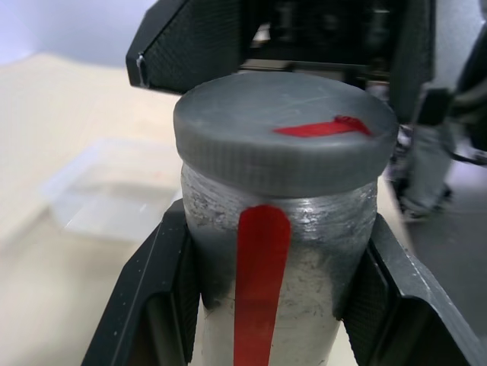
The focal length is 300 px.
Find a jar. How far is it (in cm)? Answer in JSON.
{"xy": [277, 290], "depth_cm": 6.3}
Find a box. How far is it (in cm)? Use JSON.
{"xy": [113, 190], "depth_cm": 29.4}
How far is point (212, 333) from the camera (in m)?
0.080
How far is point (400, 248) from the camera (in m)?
0.066
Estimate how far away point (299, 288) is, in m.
0.063
